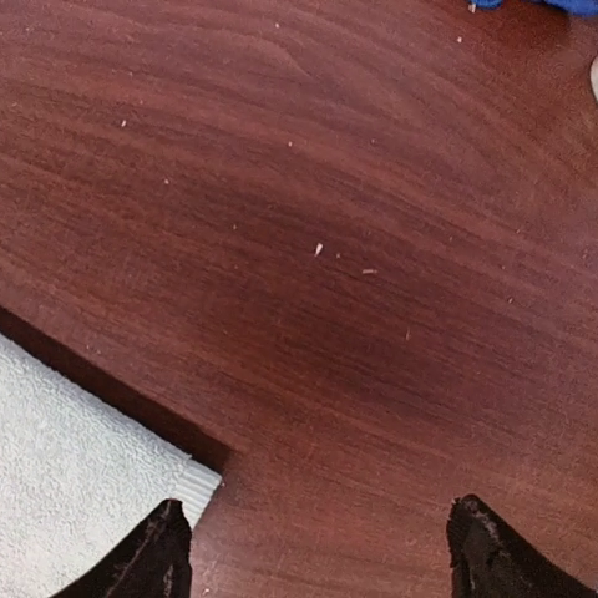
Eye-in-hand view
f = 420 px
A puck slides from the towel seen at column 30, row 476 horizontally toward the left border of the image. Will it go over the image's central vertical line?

no

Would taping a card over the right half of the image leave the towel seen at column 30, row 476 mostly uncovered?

yes

